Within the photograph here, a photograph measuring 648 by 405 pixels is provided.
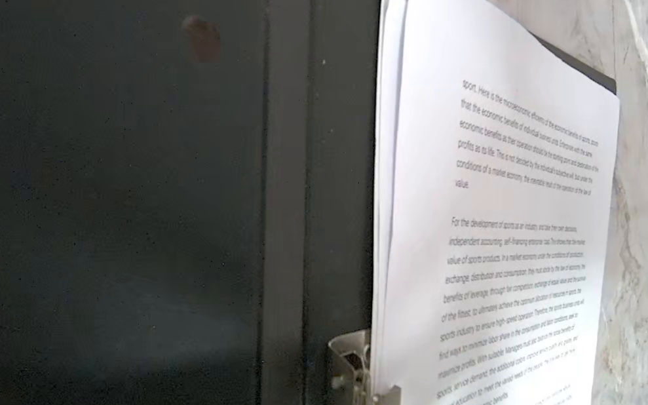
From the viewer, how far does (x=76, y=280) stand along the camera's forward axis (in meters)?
0.072

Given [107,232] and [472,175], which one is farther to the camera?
[472,175]

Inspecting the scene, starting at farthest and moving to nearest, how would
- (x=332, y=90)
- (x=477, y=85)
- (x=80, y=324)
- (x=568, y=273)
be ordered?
(x=568, y=273) > (x=477, y=85) > (x=332, y=90) > (x=80, y=324)

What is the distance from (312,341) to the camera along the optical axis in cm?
11.2

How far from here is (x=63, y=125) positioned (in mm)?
71

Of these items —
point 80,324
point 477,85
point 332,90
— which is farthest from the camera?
point 477,85

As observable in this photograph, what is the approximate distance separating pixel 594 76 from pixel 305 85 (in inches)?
8.30

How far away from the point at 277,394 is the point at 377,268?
0.147ft

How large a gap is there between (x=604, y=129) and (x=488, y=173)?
133mm

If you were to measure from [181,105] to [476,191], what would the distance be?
0.392ft

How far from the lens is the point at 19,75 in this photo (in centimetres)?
6.6

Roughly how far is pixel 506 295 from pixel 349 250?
104mm

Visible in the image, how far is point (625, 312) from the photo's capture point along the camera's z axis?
0.329m

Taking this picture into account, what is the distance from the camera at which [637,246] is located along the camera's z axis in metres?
0.344

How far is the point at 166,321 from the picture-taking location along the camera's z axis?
0.083 meters

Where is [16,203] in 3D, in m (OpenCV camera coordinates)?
(-0.047, 0.000, 0.067)

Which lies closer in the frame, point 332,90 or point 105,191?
point 105,191

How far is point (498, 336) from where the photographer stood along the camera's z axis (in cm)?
18.6

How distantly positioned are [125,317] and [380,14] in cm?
9.9

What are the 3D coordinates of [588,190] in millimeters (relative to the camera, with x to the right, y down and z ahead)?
(147, -5, 248)

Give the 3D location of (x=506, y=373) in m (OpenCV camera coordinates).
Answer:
(0.080, 0.071, 0.192)

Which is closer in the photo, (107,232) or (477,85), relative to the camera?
(107,232)

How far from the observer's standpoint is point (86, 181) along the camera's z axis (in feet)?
0.241
